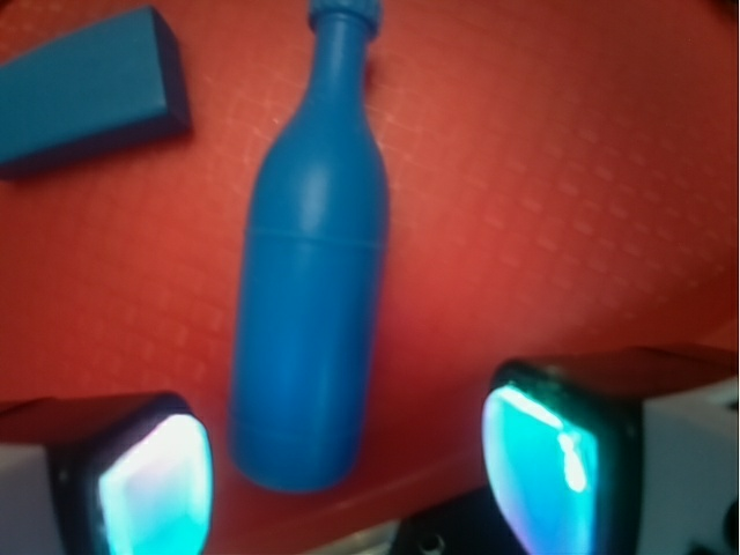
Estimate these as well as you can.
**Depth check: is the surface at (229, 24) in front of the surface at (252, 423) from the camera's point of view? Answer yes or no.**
No.

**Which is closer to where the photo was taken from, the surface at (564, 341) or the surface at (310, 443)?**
Looks like the surface at (310, 443).

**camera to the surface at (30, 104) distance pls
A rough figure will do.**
Estimated at 9 centimeters.

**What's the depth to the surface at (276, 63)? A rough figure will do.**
The surface at (276, 63) sits about 10 centimeters away.

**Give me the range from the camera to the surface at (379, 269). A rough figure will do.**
I'd say 8 centimeters.

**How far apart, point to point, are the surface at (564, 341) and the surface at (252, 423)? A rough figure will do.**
About 9 centimeters, straight-line.

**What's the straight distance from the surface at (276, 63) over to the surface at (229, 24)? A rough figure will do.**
Somewhere around 2 centimeters.

